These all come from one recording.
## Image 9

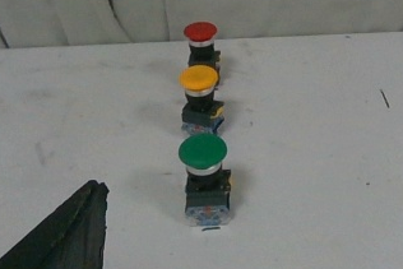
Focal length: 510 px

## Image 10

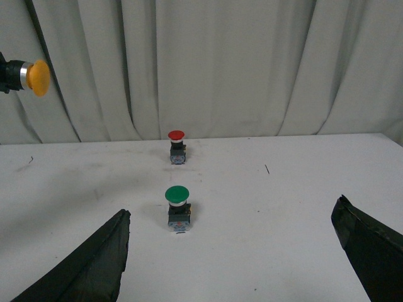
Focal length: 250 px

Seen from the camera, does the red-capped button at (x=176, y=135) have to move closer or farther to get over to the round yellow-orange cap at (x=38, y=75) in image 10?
closer
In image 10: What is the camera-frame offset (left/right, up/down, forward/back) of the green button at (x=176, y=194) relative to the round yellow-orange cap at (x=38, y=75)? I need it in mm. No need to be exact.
165 to the right, 164 down, 89 forward
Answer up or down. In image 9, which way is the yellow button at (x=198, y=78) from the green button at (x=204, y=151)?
up
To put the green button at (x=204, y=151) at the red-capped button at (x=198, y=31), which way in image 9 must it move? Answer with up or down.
up
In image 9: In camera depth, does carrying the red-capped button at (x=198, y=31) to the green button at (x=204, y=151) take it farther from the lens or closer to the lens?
closer
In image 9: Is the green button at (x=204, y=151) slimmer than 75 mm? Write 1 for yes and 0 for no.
1
